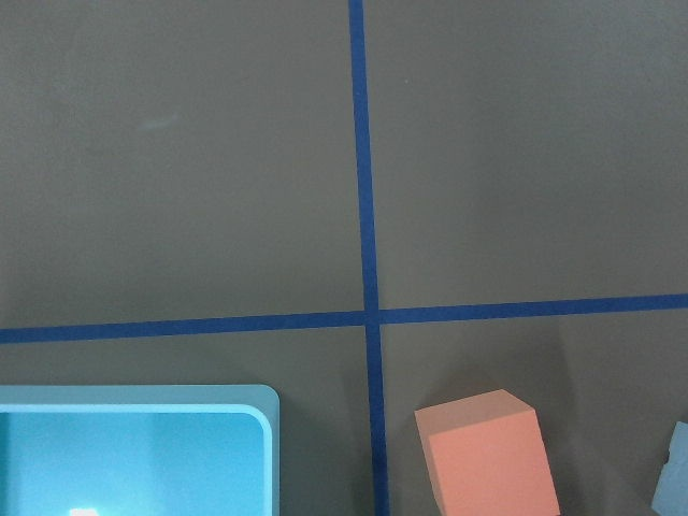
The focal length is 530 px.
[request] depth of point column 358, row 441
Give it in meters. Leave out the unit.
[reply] 0.346
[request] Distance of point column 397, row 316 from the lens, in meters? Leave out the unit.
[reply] 0.352
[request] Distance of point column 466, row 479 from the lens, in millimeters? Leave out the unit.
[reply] 283
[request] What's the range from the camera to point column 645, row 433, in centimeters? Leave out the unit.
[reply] 34.9
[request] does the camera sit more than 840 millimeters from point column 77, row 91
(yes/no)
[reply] No
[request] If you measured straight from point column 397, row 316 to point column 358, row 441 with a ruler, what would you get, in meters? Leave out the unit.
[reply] 0.086
